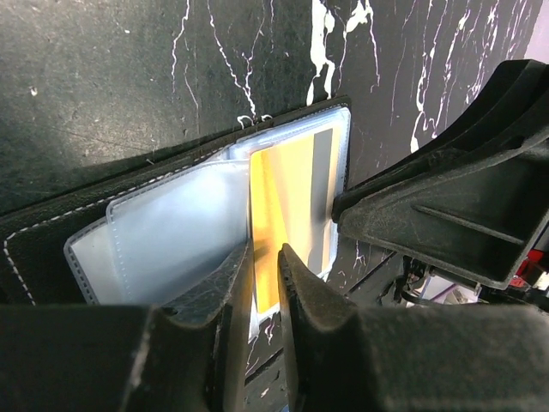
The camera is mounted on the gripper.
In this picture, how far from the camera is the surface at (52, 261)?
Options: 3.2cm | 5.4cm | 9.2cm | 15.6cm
9.2cm
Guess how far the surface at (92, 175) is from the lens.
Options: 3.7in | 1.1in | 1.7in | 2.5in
3.7in
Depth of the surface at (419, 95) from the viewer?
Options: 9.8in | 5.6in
9.8in
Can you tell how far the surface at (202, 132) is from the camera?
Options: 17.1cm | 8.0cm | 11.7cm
11.7cm
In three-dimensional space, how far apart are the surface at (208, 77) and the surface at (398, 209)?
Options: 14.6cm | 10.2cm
10.2cm
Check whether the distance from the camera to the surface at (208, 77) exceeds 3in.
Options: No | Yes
Yes
